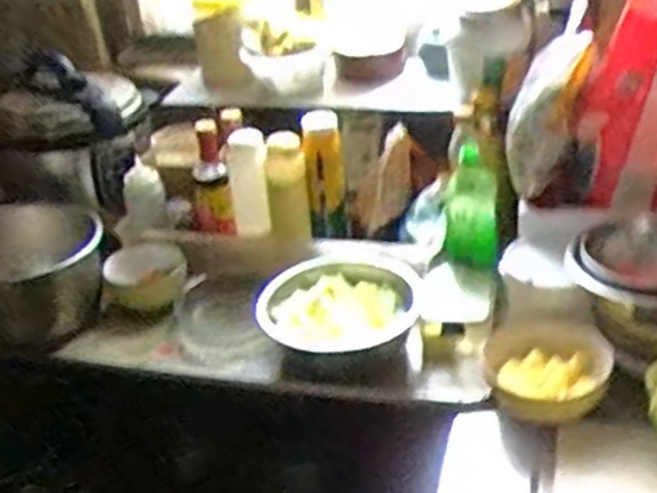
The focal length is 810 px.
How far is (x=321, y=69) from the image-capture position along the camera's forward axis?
1.51 meters

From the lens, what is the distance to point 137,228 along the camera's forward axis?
1.38 m

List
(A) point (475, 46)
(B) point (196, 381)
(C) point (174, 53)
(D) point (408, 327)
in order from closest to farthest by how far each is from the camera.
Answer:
1. (D) point (408, 327)
2. (B) point (196, 381)
3. (A) point (475, 46)
4. (C) point (174, 53)

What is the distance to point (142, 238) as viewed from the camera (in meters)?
1.38

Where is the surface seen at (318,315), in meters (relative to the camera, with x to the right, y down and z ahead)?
(-0.014, 0.097, 1.142)

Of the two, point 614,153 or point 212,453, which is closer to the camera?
point 614,153

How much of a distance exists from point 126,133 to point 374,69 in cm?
48.2

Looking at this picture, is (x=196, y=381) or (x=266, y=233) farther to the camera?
(x=266, y=233)

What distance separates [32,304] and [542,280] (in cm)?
74.9

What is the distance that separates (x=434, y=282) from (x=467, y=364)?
135 millimetres

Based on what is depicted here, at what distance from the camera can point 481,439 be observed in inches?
41.39

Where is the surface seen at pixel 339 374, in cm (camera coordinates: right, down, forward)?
(1.6, 18.5, 117.0)

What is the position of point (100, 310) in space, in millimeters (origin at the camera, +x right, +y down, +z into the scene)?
(-369, 103, 1320)

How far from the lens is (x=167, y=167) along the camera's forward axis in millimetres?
1412

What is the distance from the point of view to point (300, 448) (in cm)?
126.4

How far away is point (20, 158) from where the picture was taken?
1476mm

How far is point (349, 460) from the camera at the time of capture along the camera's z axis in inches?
49.44

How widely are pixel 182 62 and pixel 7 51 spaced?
493mm

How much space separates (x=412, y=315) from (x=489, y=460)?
0.22m

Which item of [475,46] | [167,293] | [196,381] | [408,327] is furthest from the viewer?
[475,46]

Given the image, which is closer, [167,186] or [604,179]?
[604,179]

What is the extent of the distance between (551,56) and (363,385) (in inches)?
22.51

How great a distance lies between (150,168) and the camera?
139.4cm
